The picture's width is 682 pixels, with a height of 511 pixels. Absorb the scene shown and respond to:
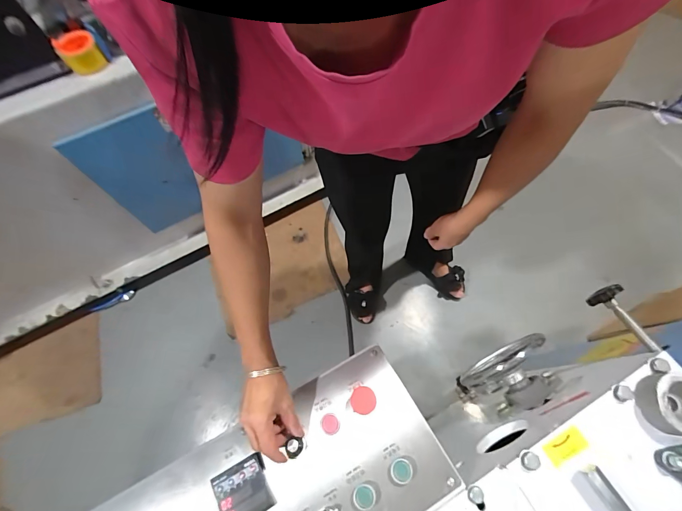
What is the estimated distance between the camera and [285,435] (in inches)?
18.81

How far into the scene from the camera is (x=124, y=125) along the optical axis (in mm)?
851

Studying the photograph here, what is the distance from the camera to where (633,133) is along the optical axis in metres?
1.584

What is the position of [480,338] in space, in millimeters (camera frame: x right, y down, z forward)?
(537, 319, 1226)

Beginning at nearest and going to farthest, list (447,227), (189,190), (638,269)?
(447,227), (189,190), (638,269)

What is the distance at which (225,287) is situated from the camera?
434mm

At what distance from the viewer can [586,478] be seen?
41.1 centimetres

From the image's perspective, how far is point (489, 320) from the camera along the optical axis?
49.86 inches

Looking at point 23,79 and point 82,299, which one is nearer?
point 23,79

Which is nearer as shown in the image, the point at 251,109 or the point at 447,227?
the point at 251,109

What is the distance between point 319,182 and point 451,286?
71.5 cm

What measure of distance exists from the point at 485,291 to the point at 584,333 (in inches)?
14.24

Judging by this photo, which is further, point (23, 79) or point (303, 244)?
point (303, 244)

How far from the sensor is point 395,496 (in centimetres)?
43.4

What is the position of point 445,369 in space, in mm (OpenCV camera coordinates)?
(379, 415, 1160)

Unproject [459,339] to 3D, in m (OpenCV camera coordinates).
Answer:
(0.448, 0.320, 1.209)

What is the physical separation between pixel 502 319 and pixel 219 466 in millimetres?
1149

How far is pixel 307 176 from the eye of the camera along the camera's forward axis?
4.554 ft

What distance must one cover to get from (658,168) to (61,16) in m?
2.288

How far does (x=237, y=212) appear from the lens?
16.74 inches

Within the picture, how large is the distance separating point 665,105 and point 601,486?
200.5 centimetres

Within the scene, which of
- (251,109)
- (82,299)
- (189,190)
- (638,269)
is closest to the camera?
(251,109)

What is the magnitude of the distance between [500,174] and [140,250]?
4.253 feet
